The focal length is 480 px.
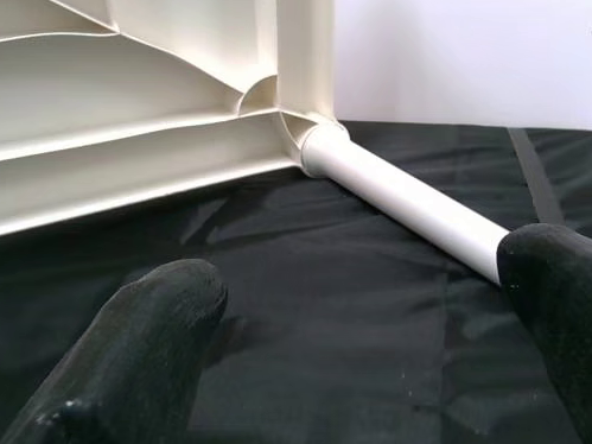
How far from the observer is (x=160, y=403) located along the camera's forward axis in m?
0.071

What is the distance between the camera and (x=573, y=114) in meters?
0.519

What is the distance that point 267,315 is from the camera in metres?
0.280

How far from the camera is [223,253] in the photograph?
34.0 centimetres

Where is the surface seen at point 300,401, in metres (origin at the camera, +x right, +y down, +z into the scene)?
(0.002, 0.085, 0.226)

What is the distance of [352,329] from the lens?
0.867ft

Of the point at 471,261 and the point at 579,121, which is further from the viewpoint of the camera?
the point at 579,121

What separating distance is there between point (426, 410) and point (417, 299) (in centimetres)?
7.8

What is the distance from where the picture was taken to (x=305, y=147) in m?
0.426

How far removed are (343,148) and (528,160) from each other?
0.172 m

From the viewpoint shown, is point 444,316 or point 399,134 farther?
point 399,134

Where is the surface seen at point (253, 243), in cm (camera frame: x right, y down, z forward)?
(-3.1, 1.6, 34.8)

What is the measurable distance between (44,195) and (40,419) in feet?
1.075

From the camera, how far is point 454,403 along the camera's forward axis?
0.707 feet

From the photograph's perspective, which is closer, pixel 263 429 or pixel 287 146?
pixel 263 429

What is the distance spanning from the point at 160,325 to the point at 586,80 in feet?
1.866

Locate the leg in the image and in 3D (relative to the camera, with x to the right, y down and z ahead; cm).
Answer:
(413, 205), at (8.3, -1.1, 33.7)

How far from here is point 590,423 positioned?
7.1 cm
